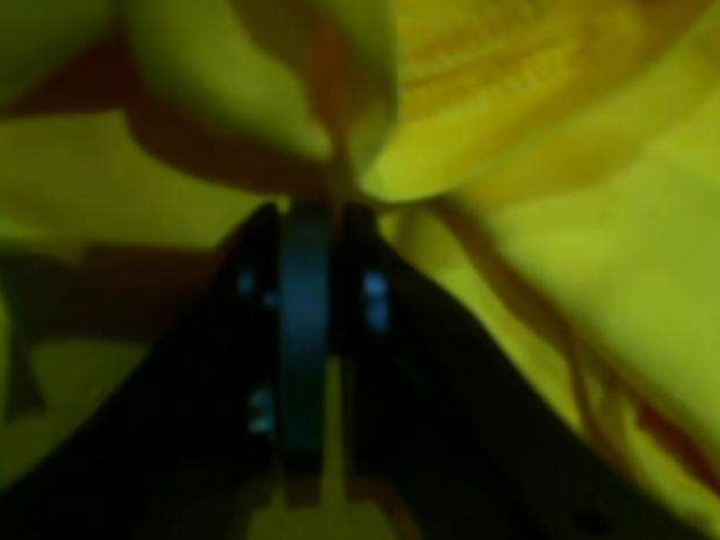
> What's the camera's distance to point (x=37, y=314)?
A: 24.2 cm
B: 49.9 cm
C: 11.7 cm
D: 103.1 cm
C: 11.7 cm
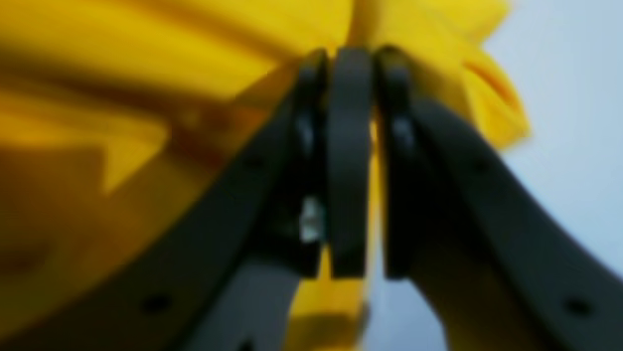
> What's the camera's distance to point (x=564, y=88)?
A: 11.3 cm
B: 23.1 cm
B: 23.1 cm
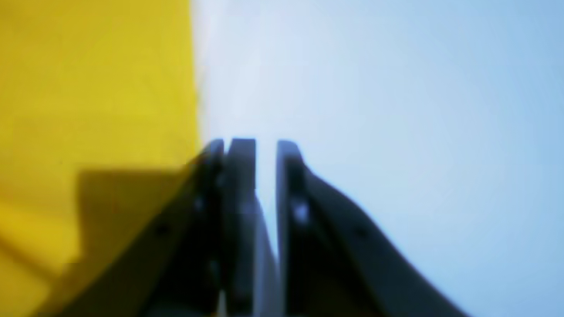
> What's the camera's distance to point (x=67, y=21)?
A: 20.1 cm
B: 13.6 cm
B: 13.6 cm
